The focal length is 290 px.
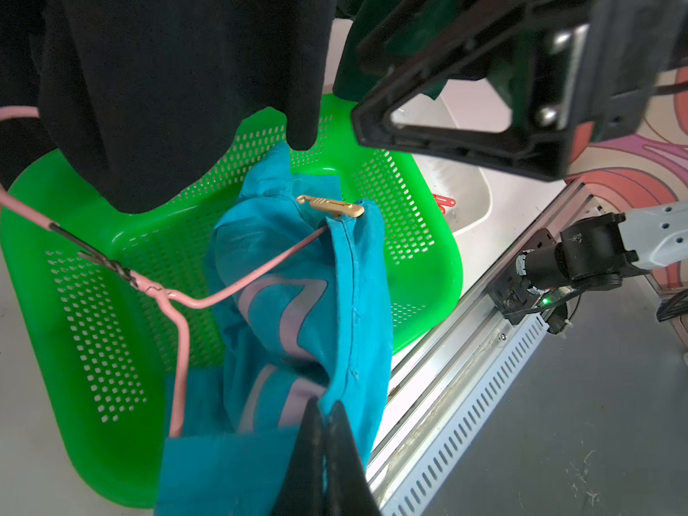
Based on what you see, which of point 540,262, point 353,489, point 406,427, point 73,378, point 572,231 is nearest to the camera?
point 353,489

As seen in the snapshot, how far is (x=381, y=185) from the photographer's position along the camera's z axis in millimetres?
379

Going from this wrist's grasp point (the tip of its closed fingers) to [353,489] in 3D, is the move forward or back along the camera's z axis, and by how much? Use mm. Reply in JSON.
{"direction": "back", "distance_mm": 34}

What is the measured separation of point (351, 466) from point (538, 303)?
0.527 m

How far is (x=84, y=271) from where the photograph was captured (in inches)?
9.22

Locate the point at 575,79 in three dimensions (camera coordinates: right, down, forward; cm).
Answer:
(7.8, -5.7, 10.4)

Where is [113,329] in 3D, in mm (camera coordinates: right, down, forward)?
(-208, 60, 243)

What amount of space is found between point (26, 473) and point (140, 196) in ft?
0.864

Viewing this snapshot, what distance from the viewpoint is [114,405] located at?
0.208 metres

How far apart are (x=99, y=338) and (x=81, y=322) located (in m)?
0.019

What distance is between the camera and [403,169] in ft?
1.161

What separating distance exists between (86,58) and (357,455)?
151 mm

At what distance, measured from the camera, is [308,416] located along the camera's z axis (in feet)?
0.275

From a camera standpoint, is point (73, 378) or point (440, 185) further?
point (440, 185)

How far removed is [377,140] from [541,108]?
62 millimetres

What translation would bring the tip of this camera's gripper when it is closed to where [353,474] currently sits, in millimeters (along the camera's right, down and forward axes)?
(10, -4, -31)

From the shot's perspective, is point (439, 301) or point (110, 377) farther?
point (439, 301)

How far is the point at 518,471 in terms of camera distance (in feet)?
1.354

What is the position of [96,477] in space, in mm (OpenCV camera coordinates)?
(-158, 131, 172)

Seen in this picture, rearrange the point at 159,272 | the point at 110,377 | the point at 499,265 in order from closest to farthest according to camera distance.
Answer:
1. the point at 110,377
2. the point at 159,272
3. the point at 499,265

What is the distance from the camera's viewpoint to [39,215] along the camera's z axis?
0.626ft

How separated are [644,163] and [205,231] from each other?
0.786m

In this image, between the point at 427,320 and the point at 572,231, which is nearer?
the point at 427,320

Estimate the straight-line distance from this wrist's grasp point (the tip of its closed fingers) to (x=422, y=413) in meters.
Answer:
0.332

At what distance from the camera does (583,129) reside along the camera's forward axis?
0.371 feet

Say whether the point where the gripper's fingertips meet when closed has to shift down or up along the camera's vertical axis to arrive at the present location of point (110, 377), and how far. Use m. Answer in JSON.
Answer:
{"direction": "down", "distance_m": 0.040}

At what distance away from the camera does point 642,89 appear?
104mm
